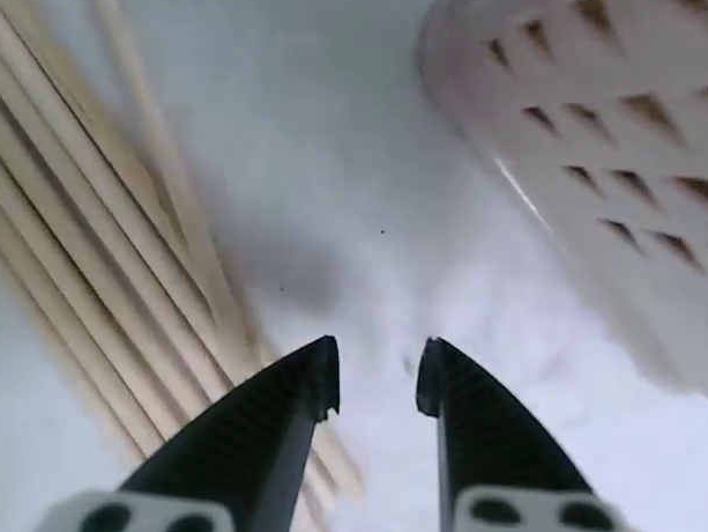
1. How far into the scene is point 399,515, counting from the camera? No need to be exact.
The estimated depth of point 399,515 from the camera is 18 cm.
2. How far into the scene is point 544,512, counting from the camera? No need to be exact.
The estimated depth of point 544,512 from the camera is 7 cm.
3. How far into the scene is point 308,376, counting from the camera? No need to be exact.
The estimated depth of point 308,376 from the camera is 12 cm.
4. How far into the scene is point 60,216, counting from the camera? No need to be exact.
The estimated depth of point 60,216 from the camera is 14 cm.
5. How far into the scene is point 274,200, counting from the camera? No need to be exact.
The estimated depth of point 274,200 from the camera is 14 cm.
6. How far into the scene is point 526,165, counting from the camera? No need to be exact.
The estimated depth of point 526,165 from the camera is 15 cm.
